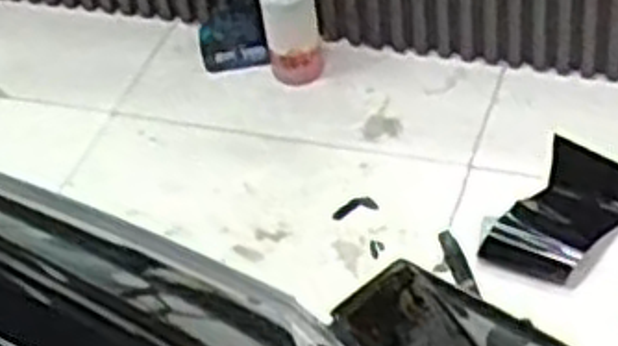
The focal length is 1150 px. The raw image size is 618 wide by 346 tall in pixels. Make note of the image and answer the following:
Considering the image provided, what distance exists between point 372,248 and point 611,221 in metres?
0.340

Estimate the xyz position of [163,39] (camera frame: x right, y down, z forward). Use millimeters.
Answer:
(-244, -225, 1945)

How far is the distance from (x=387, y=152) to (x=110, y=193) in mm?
423

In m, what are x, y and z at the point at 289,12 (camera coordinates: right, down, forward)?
(-0.029, -0.244, 1.736)

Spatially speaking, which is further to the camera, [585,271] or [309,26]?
[309,26]

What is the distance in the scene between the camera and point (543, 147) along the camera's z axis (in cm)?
174.0

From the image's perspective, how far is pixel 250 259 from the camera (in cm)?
160.3

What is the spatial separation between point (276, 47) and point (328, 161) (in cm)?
22.6

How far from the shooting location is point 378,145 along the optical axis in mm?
1752

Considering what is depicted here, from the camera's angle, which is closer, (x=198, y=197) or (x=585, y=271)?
(x=585, y=271)

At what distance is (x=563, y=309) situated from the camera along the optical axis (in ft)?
4.938

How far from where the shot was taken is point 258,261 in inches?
63.09

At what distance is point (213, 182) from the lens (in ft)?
5.649

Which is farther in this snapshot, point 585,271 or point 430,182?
point 430,182

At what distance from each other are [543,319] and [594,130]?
1.247ft

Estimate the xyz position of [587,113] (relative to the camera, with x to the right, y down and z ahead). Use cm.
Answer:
(43.3, -9.2, 176.3)

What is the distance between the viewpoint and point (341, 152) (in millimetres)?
1751

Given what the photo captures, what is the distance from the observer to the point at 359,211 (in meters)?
1.634

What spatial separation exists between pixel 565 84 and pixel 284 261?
542 mm

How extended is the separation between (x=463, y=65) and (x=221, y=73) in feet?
1.300

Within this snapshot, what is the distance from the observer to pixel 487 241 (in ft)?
5.174
